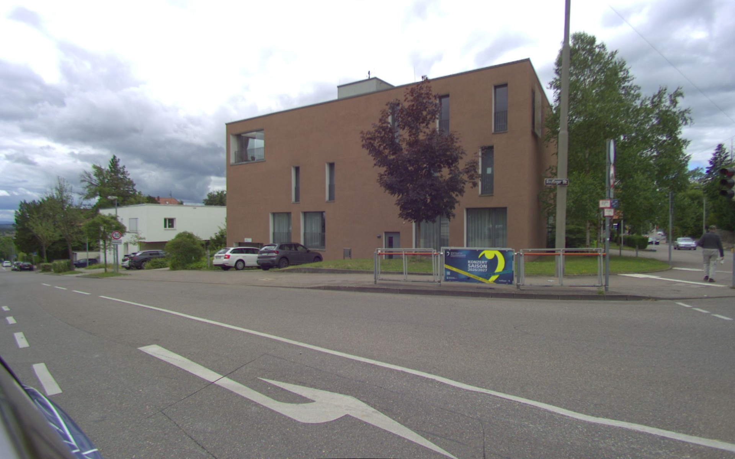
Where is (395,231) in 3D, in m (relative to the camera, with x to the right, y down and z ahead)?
(2.05, 0.18, 23.19)

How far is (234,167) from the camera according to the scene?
3100 cm

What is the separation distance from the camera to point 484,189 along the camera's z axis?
20703mm

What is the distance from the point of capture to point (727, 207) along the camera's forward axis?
51360mm

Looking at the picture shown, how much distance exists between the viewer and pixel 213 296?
460 inches

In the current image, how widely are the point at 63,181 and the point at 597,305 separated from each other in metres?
43.1

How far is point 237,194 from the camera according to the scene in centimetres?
3084

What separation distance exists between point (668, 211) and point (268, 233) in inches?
968

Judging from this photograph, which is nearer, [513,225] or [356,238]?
[513,225]

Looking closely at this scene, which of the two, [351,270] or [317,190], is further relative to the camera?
[317,190]

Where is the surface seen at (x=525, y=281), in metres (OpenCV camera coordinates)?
(4.22, 1.33, 9.85)

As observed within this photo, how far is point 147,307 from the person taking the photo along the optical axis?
384 inches

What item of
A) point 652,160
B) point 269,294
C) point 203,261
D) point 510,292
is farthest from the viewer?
point 203,261

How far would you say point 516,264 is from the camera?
32.4 ft

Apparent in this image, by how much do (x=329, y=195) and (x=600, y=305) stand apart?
1992 cm

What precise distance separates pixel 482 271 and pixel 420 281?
1.81 m

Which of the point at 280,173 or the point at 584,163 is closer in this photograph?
the point at 584,163

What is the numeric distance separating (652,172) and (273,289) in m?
18.1

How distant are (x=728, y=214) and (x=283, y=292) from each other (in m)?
67.4

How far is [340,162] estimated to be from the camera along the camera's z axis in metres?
25.3

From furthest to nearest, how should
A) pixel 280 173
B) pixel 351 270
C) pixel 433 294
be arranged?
pixel 280 173
pixel 351 270
pixel 433 294

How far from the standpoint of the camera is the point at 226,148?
31455mm

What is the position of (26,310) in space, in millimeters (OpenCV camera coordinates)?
(-8917, 2126, 10169)
